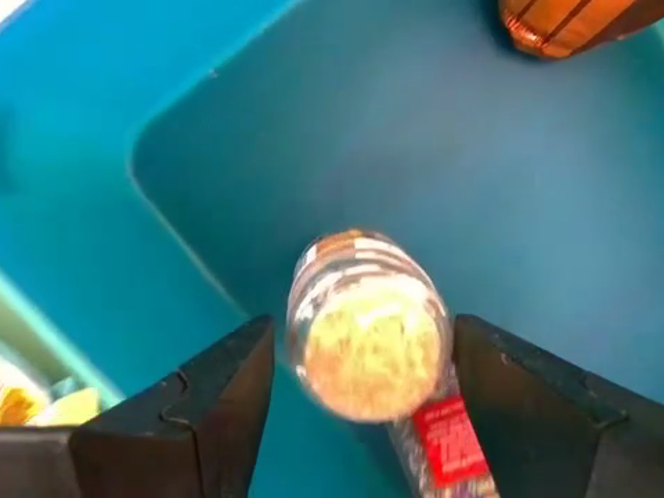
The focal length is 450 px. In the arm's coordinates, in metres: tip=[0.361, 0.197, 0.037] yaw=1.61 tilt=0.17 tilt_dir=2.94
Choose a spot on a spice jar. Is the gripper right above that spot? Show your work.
Spice jar: at (370, 327)
Going straight down, the gripper lands at: (367, 331)
Gap right in the image ≈ -0.002 m
Gap up in the image ≈ 0.006 m
Image right, in the arm's axes = (cos(yaw), sin(yaw)) = (cos(1.61), sin(1.61)) = (-0.039, 0.999)
Image up, in the arm's axes = (-sin(yaw), cos(yaw)) = (-0.999, -0.039)
Move = gap right * image right + gap up * image up = -0.002 * (-0.039, 0.999) + 0.006 * (-0.999, -0.039) = (-0.006, -0.002) m
Target = tip + move = (0.361, 0.197) + (-0.006, -0.002) = (0.355, 0.195) m
Distance to move = sqrt((-0.006)^2 + (-0.002)^2) = 0.006 m
Lined up (within 0.02 m)? 0.006 < 0.02, so yes
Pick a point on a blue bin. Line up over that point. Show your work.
Blue bin: at (161, 136)
Going straight down, the gripper lands at: (367, 331)
Gap right in the image ≈ -0.061 m
Gap up in the image ≈ 0.049 m
Image right, in the arm's axes = (cos(yaw), sin(yaw)) = (cos(1.61), sin(1.61)) = (-0.039, 0.999)
Image up, in the arm's axes = (-sin(yaw), cos(yaw)) = (-0.999, -0.039)
Move = gap right * image right + gap up * image up = -0.061 * (-0.039, 0.999) + 0.049 * (-0.999, -0.039) = (-0.047, -0.063) m
Target = tip + move = (0.361, 0.197) + (-0.047, -0.063) = (0.314, 0.134) m
Distance to move = sqrt((-0.047)^2 + (-0.063)^2) = 0.079 m
Already lined up (within 0.02 m)? 0.079 >= 0.02, so no
